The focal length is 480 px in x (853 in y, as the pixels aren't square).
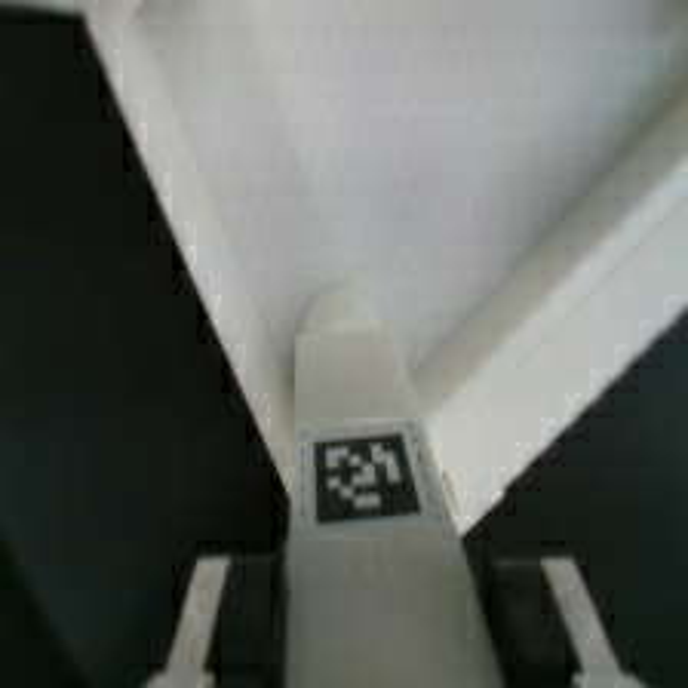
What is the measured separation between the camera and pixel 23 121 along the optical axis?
162mm

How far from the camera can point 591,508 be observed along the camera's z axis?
0.20m

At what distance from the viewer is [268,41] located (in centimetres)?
16.2

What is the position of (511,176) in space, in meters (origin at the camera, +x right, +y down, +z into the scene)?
(0.059, -0.033, 0.176)

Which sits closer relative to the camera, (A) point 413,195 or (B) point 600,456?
(A) point 413,195

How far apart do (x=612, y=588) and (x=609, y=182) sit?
103mm

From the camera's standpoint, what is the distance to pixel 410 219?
176 millimetres

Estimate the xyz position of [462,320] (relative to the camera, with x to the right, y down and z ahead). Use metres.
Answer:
(0.043, -0.004, 0.184)

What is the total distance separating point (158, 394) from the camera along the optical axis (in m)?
0.18

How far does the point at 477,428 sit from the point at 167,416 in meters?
0.11

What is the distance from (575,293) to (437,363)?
0.158 feet

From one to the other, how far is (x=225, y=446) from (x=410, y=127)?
0.10 meters

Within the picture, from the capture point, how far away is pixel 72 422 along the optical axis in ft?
0.60

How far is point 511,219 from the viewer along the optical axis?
179 millimetres

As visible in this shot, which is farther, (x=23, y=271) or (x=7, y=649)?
(x=7, y=649)

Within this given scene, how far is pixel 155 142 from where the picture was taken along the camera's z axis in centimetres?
14.3

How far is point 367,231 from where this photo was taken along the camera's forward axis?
6.93 inches

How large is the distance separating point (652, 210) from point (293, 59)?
0.395 feet

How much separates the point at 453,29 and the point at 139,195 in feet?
0.37

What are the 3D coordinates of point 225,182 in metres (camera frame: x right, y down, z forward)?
(-0.043, -0.031, 0.169)

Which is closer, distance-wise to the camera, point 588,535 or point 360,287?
point 360,287
